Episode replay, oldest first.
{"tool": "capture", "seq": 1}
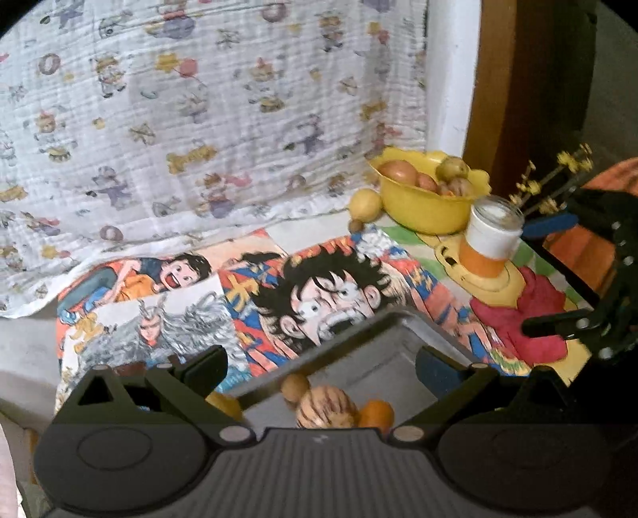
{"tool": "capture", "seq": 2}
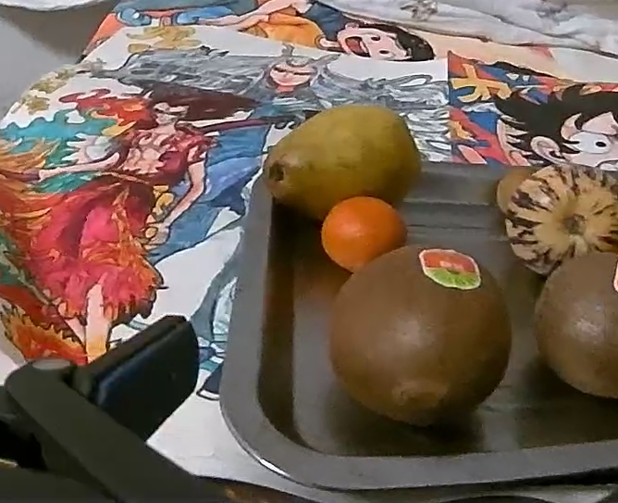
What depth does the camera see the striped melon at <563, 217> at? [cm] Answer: 26.4 centimetres or so.
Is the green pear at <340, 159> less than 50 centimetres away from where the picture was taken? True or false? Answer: true
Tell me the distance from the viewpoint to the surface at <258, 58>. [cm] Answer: The camera is 48.0 centimetres from the surface at <258, 58>.
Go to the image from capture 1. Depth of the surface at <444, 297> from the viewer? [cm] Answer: I'd say 35.9 centimetres.
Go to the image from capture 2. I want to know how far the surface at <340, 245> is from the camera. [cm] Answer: It's 27.5 centimetres away.
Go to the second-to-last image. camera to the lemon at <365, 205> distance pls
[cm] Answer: Approximately 48.5 centimetres.
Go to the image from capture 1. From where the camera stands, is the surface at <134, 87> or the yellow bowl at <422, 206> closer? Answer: It looks like the surface at <134, 87> is nearer.
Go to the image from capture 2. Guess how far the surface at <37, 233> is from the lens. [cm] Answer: The depth is 28.8 centimetres.
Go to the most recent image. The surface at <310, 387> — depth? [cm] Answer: That's 22.7 centimetres.
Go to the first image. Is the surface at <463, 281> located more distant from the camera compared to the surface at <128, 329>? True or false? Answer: true
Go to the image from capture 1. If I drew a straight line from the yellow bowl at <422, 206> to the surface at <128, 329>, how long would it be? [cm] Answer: Close to 45.3 centimetres.
